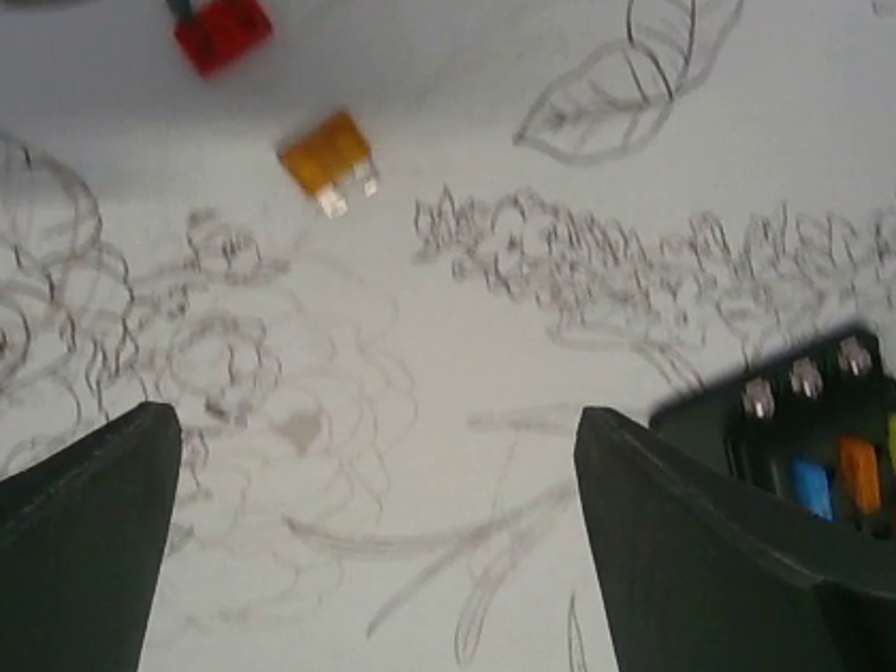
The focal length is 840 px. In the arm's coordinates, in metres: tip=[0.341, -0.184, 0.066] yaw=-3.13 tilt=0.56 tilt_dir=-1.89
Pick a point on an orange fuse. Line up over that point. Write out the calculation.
Orange fuse: at (329, 158)
Going straight down, the gripper lands at: (309, 310)
Offset right in the picture: about 0.005 m
Offset up in the picture: about 0.038 m
Picture right, in the arm's axes = (cos(yaw), sin(yaw)) = (cos(-3.13), sin(-3.13)) = (-1.000, -0.012)
Picture up, in the arm's axes = (-sin(yaw), cos(yaw)) = (0.012, -1.000)
Move = offset right * picture right + offset up * picture up = 0.005 * (-1.000, -0.012) + 0.038 * (0.012, -1.000) = (-0.005, -0.038) m
Goal = tip + move = (0.341, -0.184) + (-0.005, -0.038) = (0.336, -0.222) m
Length of the move = sqrt((-0.005)^2 + (-0.038)^2) = 0.038 m
Lined up before the move (within 0.02 m)? 0.038 >= 0.02, so no
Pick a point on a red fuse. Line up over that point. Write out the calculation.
Red fuse: at (216, 30)
Going straight down, the gripper lands at: (309, 310)
Offset right in the picture: about -0.018 m
Offset up in the picture: about 0.065 m
Picture right, in the arm's axes = (cos(yaw), sin(yaw)) = (cos(-3.13), sin(-3.13)) = (-1.000, -0.012)
Picture up, in the arm's axes = (-sin(yaw), cos(yaw)) = (0.012, -1.000)
Move = offset right * picture right + offset up * picture up = -0.018 * (-1.000, -0.012) + 0.065 * (0.012, -1.000) = (0.019, -0.065) m
Goal = tip + move = (0.341, -0.184) + (0.019, -0.065) = (0.360, -0.249) m
Length of the move = sqrt(0.019^2 + (-0.065)^2) = 0.068 m
Lined up before the move (within 0.02 m)? 0.068 >= 0.02, so no
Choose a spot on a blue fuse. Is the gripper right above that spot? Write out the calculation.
Blue fuse: at (807, 476)
Going straight down, the gripper lands at: (309, 310)
Offset right in the picture: about 0.128 m
Offset up in the picture: about -0.046 m
Picture right, in the arm's axes = (cos(yaw), sin(yaw)) = (cos(-3.13), sin(-3.13)) = (-1.000, -0.012)
Picture up, in the arm's axes = (-sin(yaw), cos(yaw)) = (0.012, -1.000)
Move = offset right * picture right + offset up * picture up = 0.128 * (-1.000, -0.012) + (-0.046) * (0.012, -1.000) = (-0.129, 0.044) m
Goal = tip + move = (0.341, -0.184) + (-0.129, 0.044) = (0.212, -0.140) m
Length of the move = sqrt((-0.129)^2 + 0.044^2) = 0.136 m
Lined up (within 0.02 m)? 0.136 >= 0.02, so no
